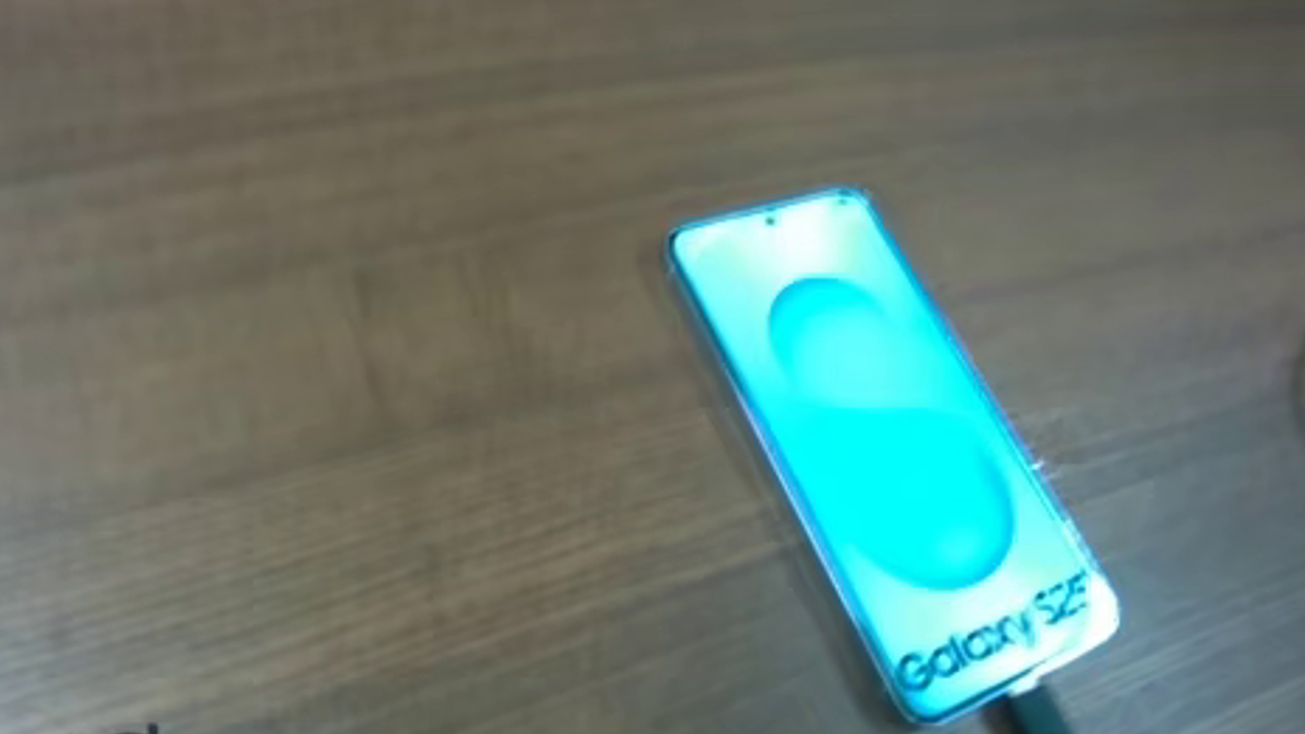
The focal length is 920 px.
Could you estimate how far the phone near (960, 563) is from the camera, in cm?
23.0 cm

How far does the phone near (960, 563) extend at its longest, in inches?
5.8 in

